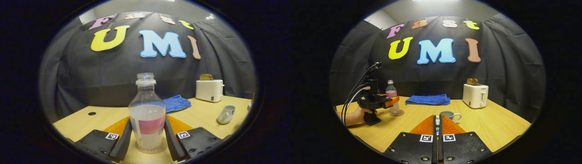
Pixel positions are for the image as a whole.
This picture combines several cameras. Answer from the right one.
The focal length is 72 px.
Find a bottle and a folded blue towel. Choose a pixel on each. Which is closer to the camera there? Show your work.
Bottle: at (392, 94), depth ≈ 30.1 cm
Folded blue towel: at (427, 99), depth ≈ 55.7 cm
Comparison: 30.1 < 55.7
Answer: bottle
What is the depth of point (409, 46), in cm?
63.5
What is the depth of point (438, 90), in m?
0.66
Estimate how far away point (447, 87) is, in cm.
64.3
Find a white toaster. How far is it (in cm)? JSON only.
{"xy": [475, 95], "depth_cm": 39.3}
